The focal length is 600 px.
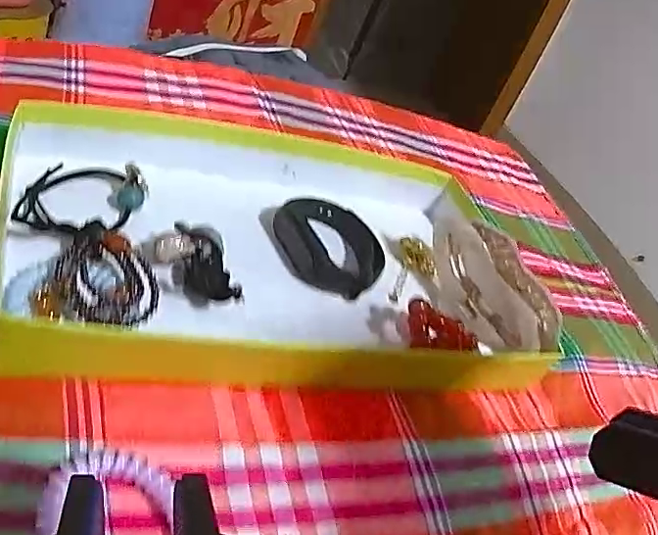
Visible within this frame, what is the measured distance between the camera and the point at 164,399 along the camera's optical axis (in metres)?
0.22

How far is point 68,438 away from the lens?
0.18 m

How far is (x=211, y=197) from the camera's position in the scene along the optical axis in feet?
1.05

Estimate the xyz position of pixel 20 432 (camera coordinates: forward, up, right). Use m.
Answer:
(0.178, -0.056, -0.102)

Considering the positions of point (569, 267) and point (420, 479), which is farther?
point (569, 267)

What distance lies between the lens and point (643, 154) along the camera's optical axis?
69.36 inches

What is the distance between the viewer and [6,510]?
0.16 m

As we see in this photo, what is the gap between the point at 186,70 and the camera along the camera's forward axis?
432 millimetres

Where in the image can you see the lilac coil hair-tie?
(127, 532)

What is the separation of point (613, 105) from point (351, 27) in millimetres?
917

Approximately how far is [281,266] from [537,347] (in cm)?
13.8

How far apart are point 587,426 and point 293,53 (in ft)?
3.19

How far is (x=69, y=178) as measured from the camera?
0.912 ft

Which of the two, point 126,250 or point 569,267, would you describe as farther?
point 569,267

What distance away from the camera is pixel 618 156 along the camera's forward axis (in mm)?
1842

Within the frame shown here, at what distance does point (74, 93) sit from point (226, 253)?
0.544ft

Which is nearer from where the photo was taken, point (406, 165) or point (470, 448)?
point (470, 448)

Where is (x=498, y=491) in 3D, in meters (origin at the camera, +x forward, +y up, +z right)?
(0.261, -0.099, 0.085)
